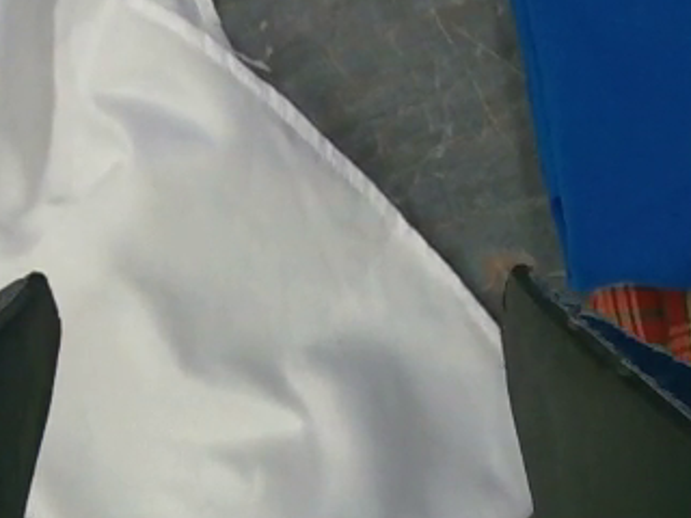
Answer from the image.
What is the depth value of the spot at (68, 367)? Answer in a sentence. Answer: The range from the camera to the spot at (68, 367) is 37.1cm.
The spot at (296, 452) — depth? Answer in a sentence. Answer: From the lens, the spot at (296, 452) is about 34.4cm away.
does the spot at (9, 11) sit further than 100cm away from the lens
Write 1 for yes and 0 for no. Answer: 0
Can you tell me whether the spot at (512, 143) or the spot at (646, 290) is closer to the camera? Answer in a sentence. Answer: Between the spot at (512, 143) and the spot at (646, 290), the one that comes first in depth is the spot at (646, 290).
